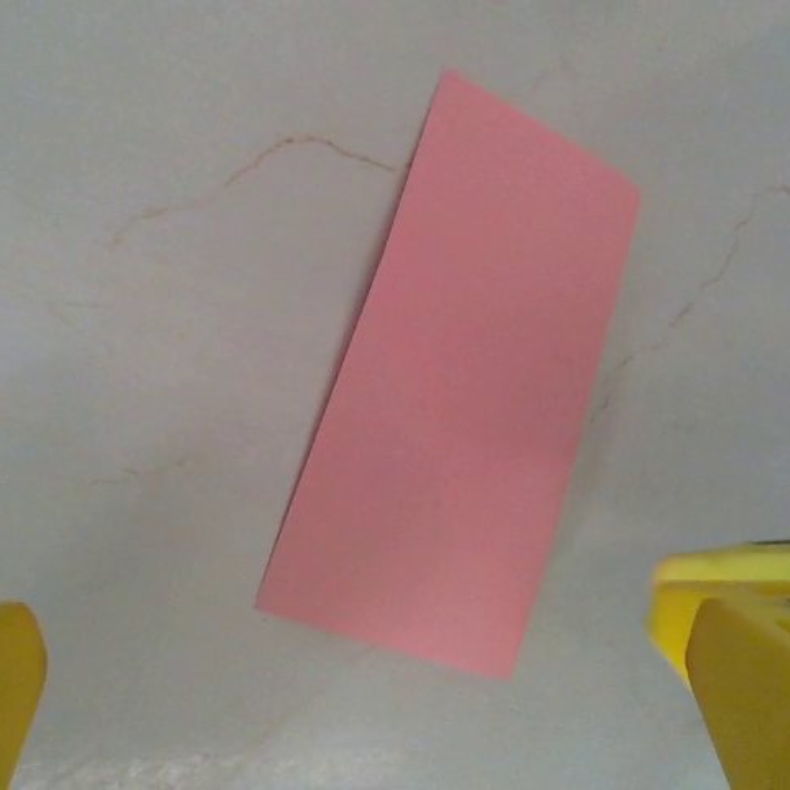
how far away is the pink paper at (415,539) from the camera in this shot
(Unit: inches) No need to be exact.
9in
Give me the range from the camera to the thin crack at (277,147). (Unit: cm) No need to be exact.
20cm
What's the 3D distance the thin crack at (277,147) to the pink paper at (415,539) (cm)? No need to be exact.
14cm
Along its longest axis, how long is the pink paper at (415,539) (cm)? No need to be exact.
20cm
